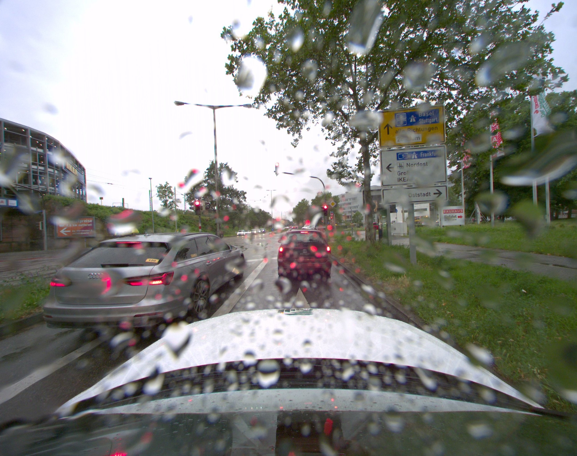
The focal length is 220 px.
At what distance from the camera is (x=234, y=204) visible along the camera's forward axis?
67874 mm

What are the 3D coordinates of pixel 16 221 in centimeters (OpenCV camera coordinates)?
(-3394, -60, 2658)

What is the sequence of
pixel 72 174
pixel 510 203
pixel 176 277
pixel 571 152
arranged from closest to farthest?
pixel 176 277
pixel 571 152
pixel 510 203
pixel 72 174

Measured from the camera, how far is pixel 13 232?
2645cm

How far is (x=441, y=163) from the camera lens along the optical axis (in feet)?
21.6

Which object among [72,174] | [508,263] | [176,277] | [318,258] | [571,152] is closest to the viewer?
[176,277]

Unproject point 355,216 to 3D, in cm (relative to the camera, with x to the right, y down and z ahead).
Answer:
(208, -33, 712)

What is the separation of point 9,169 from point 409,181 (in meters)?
85.1

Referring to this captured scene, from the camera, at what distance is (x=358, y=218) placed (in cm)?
707

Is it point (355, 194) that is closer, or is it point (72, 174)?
point (355, 194)

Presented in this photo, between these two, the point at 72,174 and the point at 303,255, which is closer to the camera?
the point at 303,255

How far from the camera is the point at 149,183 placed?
3516cm

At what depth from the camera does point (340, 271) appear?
24.4 feet

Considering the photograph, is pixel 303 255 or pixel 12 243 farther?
pixel 12 243

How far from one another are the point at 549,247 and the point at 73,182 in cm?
10859

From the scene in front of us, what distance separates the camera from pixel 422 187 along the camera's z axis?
6.67 metres

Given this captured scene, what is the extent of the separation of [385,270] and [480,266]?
8.55 ft

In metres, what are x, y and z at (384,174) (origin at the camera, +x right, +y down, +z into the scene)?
(2.90, -1.63, 6.79)

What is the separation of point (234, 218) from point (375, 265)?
188 ft

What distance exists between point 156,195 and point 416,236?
49397mm

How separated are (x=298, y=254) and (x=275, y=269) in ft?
2.59

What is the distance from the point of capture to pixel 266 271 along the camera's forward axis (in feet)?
22.9

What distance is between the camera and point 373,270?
22.9ft
